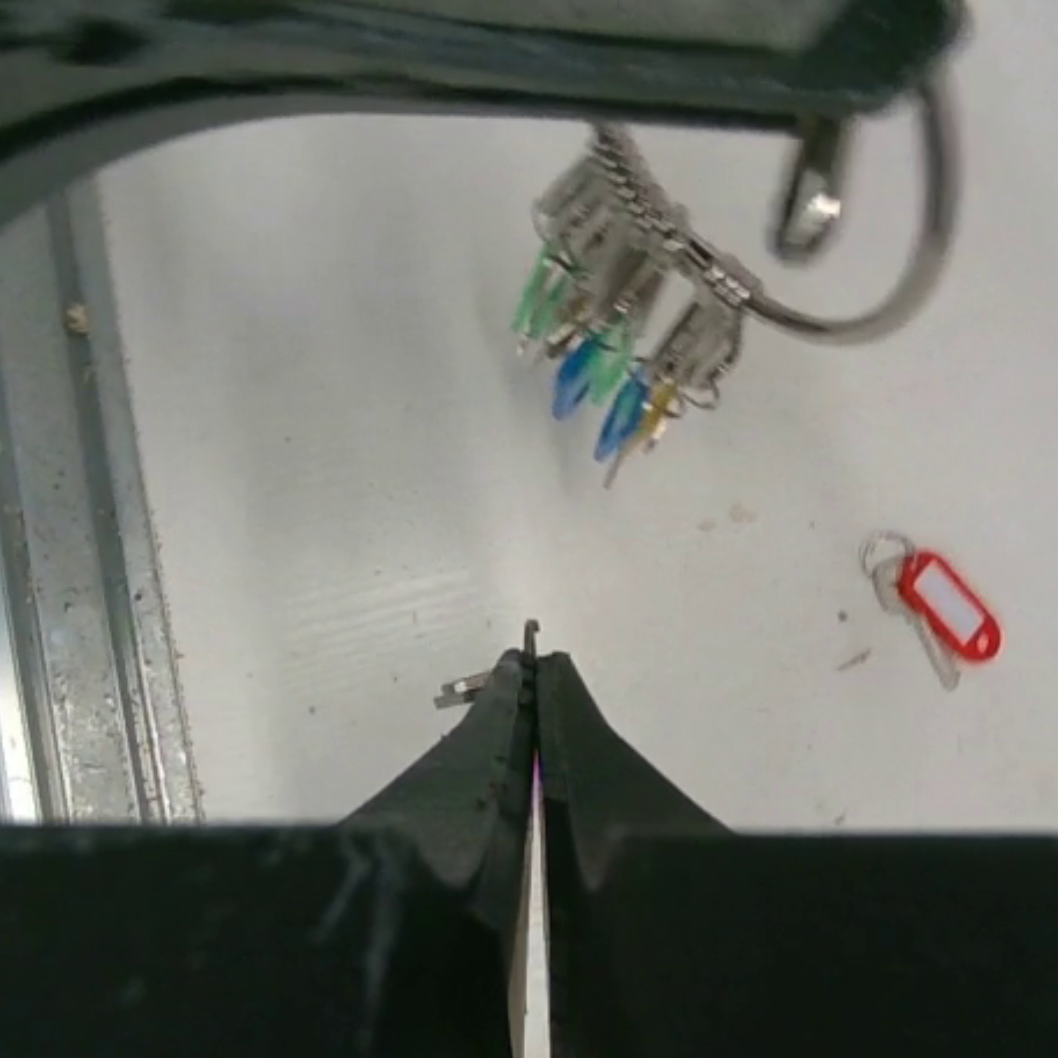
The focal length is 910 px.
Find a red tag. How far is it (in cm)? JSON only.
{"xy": [931, 585], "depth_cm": 33.4}
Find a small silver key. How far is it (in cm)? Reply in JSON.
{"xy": [885, 574], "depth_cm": 33.5}
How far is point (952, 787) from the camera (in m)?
0.328
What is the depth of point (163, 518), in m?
0.303
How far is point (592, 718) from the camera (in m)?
0.111
